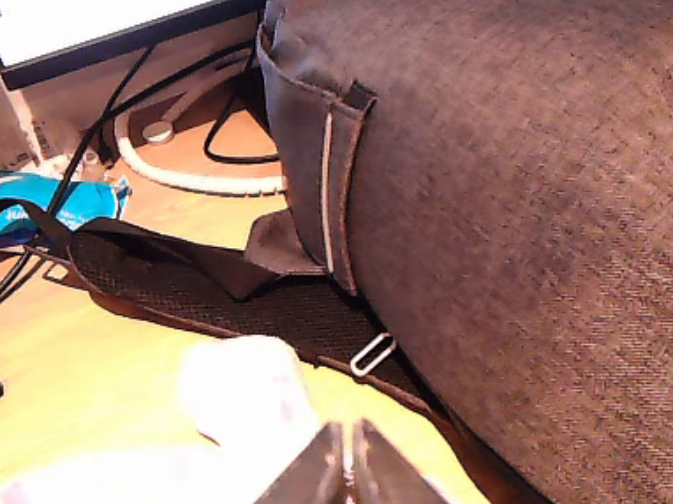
Question: Depth ordering question: the socks at pixel x=159, y=483 in front of the backpack at pixel x=575, y=192 relative to the camera? (yes/no)
Answer: no

Question: Depth ordering question: pixel x=413, y=0 in front of pixel x=631, y=161 relative to the camera? (yes/no)
Answer: no

Question: Depth ordering question: pixel x=640, y=133 in front of pixel x=310, y=265 relative to the camera? (yes/no)
Answer: yes

Question: Depth ordering question: pixel x=399, y=192 in front of pixel x=332, y=295 relative to the camera? (yes/no)
Answer: yes

Question: Quick one: depth of pixel x=592, y=314? (Unit: centimetres)
Answer: 30.7

